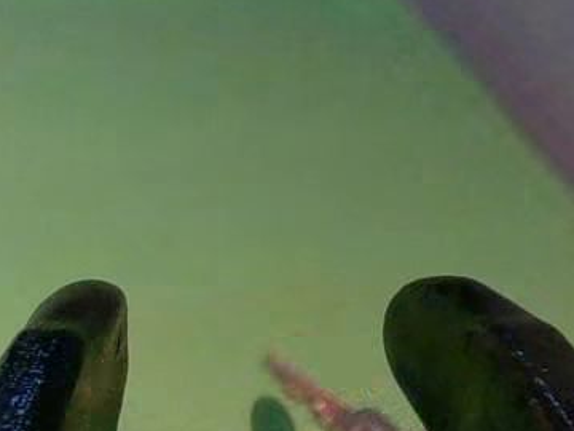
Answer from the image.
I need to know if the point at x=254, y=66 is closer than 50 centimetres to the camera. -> yes
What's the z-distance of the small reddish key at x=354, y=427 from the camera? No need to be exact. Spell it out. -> twenty centimetres
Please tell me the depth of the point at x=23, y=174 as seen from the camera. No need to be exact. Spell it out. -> twenty-two centimetres
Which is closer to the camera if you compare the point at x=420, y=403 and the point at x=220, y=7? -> the point at x=420, y=403
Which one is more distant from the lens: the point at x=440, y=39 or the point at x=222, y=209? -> the point at x=440, y=39
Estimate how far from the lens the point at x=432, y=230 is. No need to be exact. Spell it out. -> twenty-eight centimetres
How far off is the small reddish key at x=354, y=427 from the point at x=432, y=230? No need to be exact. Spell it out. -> eleven centimetres
